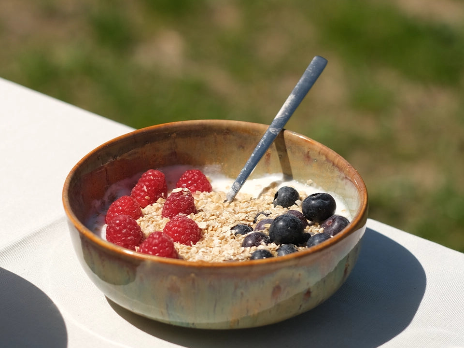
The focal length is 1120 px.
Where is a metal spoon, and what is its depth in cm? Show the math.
Location: (279, 121)
Opposite edges: (226, 201), (322, 57)
Apparent size = sqrt((322 - 226)**2 + (201 - 57)**2) = 173 px
Physical size ~ 10.5 cm
Depth = focal length * physical size / apparent size = 1120 * 10.5 / 173 = 68.0 cm
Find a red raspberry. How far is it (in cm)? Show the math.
Location: (159, 245)
Opposite edges: (142, 243), (175, 249)
Apparent size = sqrt((175 - 142)**2 + (249 - 243)**2) = 34 px
Physical size ~ 1.7 cm
Depth = focal length * physical size / apparent size = 1120 * 1.7 / 34 = 56.0 cm
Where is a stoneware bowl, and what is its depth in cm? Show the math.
Location: (202, 278)
Opposite edges: (66, 214), (358, 241)
Apparent size = sqrt((358 - 66)**2 + (241 - 214)**2) = 293 px
Physical size ~ 14.9 cm
Depth = focal length * physical size / apparent size = 1120 * 14.9 / 293 = 57.0 cm
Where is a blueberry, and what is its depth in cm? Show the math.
Location: (287, 230)
Opposite edges: (269, 228), (303, 232)
Apparent size = sqrt((303 - 269)**2 + (232 - 228)**2) = 34 px
Physical size ~ 1.9 cm
Depth = focal length * physical size / apparent size = 1120 * 1.9 / 34 = 62.6 cm
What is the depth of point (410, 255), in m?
0.66
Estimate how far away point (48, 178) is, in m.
0.73
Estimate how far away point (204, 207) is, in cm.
65.8
